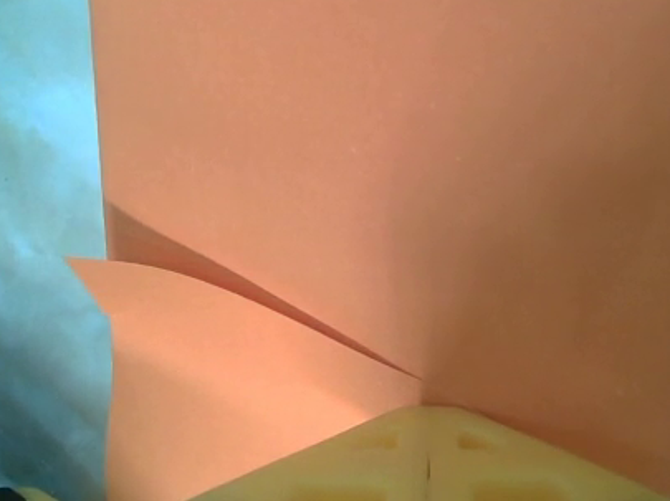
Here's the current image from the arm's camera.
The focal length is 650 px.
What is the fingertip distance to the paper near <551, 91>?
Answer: Looks like 2.1 inches.
